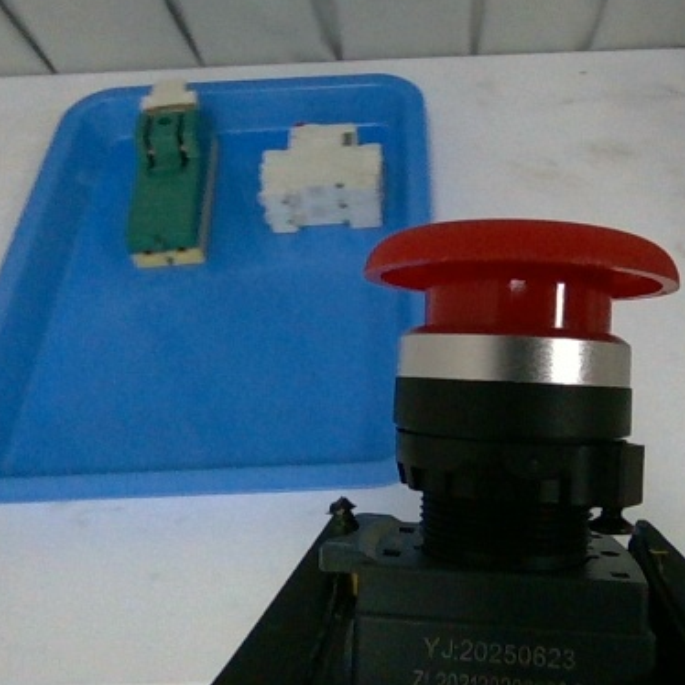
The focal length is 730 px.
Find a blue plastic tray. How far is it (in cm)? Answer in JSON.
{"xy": [228, 374], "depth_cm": 43.3}
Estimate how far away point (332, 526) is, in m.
0.092
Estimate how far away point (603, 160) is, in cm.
52.8
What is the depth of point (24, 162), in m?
0.549
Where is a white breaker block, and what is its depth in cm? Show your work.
Location: (317, 182)
Edges: (260, 178), (381, 178)
Apparent size = 381 - 260 = 121 px
Real size ≈ 8.0 cm
Depth = focal length · real size / apparent size = 730 · 8.0 / 121 = 48.3 cm
